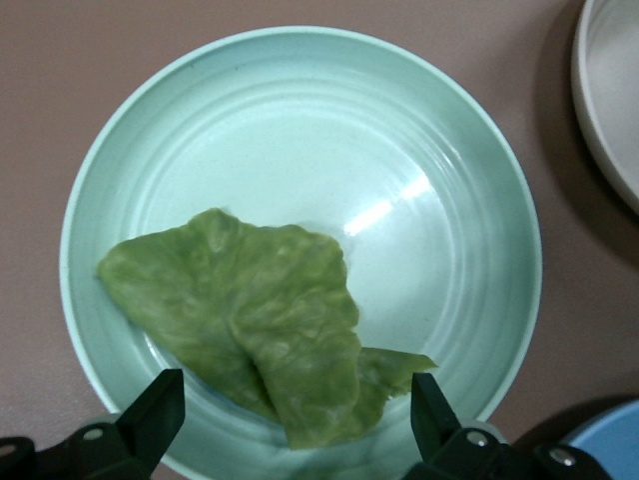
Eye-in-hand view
Query: How far away does the point at (297, 225) sit from the point where this was shot?
Result: 18.1 centimeters
Query: how far away is the point at (423, 261) from the camera in this shot
Result: 18.4 centimeters
Query: Quick one: the point at (214, 294) or the point at (82, 100), which is farther out from the camera?
Result: The point at (82, 100)
Query: In this picture, how far from the camera is the point at (71, 170)?
Result: 18.4 centimeters
Query: Tell me how far into the scene the point at (376, 265) sits, measured from the camera.
Result: 18.1 centimeters
Query: need distance the point at (376, 146) to the point at (423, 261)
Result: 6.1 centimeters
Query: Camera distance of the point at (376, 146)?
Result: 19.3 centimeters
